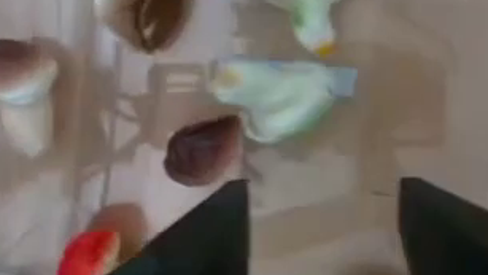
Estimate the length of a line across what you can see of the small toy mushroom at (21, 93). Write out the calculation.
Physical size ≈ 2.1 cm
Edge pixels: (2, 110), (56, 65)
Size in the image = √((56 − 2)² + (110 − 65)²) = 70 px
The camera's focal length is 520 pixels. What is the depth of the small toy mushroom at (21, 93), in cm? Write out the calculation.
Depth = focal length × physical size / size in the image = 520 × 2.1 / 70 = 15.6 cm
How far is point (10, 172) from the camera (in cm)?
17.8
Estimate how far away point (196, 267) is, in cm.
6.8
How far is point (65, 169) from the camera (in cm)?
17.5
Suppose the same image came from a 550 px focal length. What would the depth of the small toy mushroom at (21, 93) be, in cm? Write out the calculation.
Depth = focal length × physical size / size in the image = 550 × 2.1 / 70 = 16.5 cm
